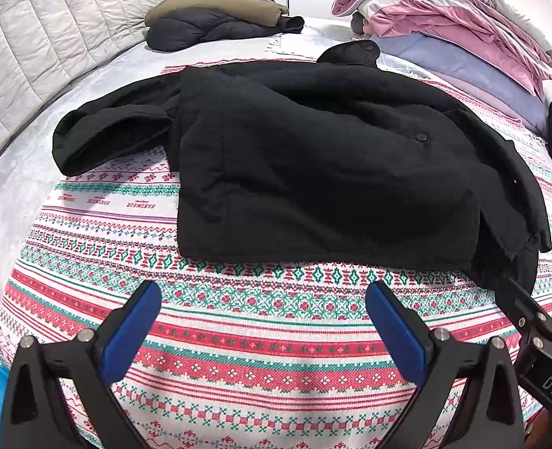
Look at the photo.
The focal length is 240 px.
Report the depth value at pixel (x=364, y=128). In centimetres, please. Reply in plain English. The distance between the lens and pixel (x=364, y=128) is 19.6cm.
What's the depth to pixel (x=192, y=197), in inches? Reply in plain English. The range from the camera to pixel (x=192, y=197) is 8.1in.
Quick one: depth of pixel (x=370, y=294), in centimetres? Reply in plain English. Pixel (x=370, y=294) lies at roughly 11.1cm from the camera.
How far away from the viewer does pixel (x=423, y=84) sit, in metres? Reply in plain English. The distance between the lens and pixel (x=423, y=84) is 0.278m.
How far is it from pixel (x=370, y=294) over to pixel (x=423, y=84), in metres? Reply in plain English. The vector from pixel (x=370, y=294) to pixel (x=423, y=84) has a length of 0.352m.
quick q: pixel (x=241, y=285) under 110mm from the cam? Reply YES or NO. NO
